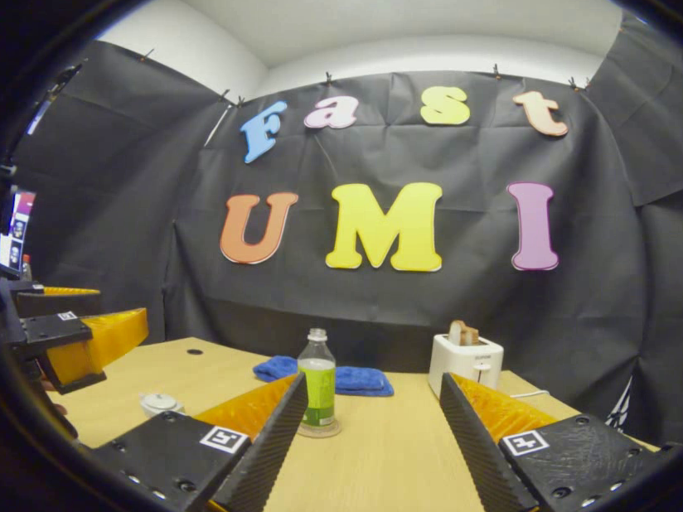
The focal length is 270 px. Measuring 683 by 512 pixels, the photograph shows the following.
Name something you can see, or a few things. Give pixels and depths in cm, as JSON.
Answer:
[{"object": "coaster", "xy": [320, 432], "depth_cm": 35.7}]

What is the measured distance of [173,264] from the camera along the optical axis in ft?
3.500

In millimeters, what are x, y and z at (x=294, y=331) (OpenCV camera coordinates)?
(-156, 273, 811)

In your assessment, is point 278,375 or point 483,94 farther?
point 483,94

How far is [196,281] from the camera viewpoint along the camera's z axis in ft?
3.306

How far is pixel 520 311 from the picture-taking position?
59.6 cm

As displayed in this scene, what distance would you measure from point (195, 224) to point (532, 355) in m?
1.432

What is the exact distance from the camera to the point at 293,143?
1062 mm

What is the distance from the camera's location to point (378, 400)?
524 millimetres

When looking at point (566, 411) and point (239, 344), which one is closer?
point (566, 411)

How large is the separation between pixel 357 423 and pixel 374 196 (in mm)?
730

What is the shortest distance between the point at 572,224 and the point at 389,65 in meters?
1.321

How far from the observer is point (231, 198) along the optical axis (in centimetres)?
107.7

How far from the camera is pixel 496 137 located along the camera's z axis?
0.754m

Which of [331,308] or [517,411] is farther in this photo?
[331,308]

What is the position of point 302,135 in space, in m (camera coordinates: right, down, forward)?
(-0.193, -0.605, 1.062)

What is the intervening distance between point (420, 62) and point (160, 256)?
69.06 inches

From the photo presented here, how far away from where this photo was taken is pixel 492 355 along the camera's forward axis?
424mm
